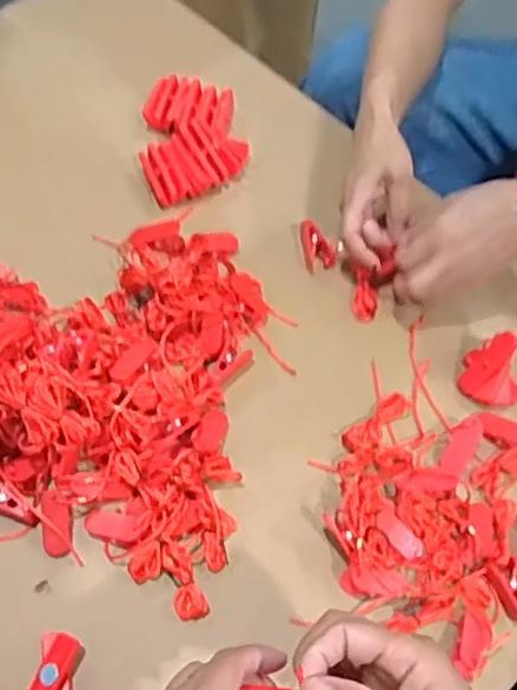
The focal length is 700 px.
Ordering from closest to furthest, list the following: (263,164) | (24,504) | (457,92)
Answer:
(24,504), (263,164), (457,92)

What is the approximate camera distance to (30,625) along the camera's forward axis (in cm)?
48.5

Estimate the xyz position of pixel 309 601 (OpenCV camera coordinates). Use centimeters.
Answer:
(3.9, 19.8, 51.2)

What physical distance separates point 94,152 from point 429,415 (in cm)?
41.2

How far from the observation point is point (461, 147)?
85.6 cm

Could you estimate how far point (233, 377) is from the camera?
1.977 feet

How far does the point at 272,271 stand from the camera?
0.681 m

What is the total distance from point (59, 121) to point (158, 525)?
1.438 ft

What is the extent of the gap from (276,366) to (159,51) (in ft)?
1.294

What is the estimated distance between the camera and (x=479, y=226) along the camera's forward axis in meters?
0.607

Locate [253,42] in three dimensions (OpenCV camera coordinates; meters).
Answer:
(-0.011, -0.426, 1.174)

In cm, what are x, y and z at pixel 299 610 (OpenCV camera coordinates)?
(3.1, 20.4, 50.8)

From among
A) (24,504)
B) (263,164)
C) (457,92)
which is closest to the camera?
(24,504)

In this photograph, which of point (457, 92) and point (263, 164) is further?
point (457, 92)

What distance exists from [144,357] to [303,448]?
151 millimetres

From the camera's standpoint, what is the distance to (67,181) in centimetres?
72.2

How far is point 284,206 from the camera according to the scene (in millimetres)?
723

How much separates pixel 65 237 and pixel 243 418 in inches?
10.04

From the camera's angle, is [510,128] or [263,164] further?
[510,128]

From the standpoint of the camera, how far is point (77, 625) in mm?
490

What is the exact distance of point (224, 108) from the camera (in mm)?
771

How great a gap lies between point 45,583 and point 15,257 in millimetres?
313
